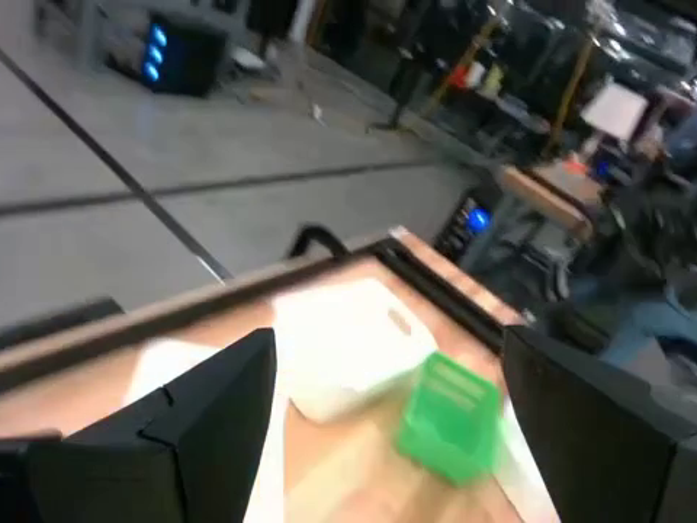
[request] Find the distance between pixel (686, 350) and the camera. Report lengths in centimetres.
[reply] 229 centimeters
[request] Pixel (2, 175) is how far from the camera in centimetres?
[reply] 191 centimeters
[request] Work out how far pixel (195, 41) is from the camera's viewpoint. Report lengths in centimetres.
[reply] 311 centimeters
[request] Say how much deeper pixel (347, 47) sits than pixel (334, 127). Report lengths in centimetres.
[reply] 68 centimeters
